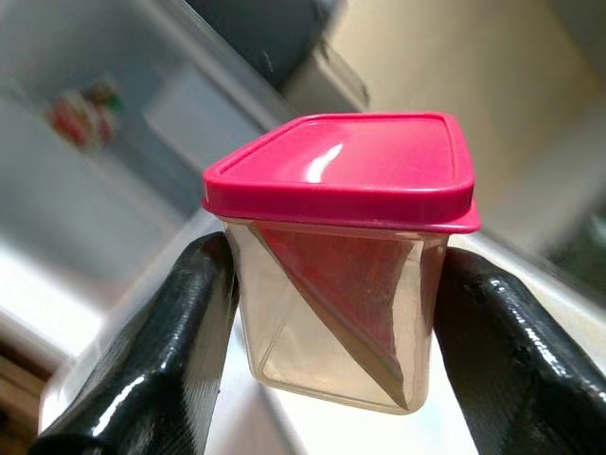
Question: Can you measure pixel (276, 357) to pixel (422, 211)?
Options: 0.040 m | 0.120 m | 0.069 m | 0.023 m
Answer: 0.069 m

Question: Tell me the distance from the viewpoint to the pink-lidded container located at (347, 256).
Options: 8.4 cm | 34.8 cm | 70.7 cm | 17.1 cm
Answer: 8.4 cm

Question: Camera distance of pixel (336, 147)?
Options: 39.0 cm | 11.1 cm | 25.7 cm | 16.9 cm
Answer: 11.1 cm

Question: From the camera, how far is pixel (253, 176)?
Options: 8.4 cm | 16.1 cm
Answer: 8.4 cm

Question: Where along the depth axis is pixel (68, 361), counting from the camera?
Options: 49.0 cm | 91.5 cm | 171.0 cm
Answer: 49.0 cm

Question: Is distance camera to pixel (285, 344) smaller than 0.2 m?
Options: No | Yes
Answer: Yes

